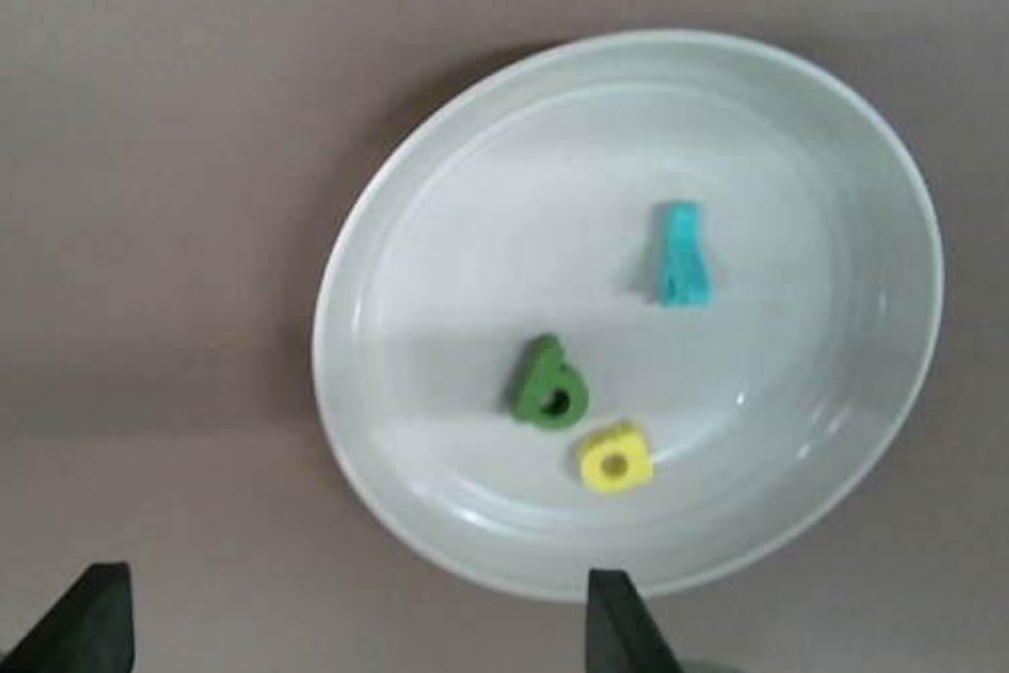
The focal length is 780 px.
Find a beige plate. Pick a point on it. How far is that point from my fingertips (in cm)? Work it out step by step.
Where the fingertips would meet: at (366, 585), depth: about 16.4 cm
Beige plate: at (631, 311), depth: about 26.1 cm
Ahead = object depth - fingertip depth = 26.1 - 16.4 = 9.7 cm
Right of the fingertips: about 8.3 cm
Down from the fingertips: about -5.7 cm
Distance = sqrt(ahead^2 + right^2 + down^2) = sqrt(9.7^2 + 8.3^2 + (-5.7)^2) = 14.0 cm
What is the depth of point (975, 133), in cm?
24.4
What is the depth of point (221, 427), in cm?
27.7
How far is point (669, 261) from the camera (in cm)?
24.8
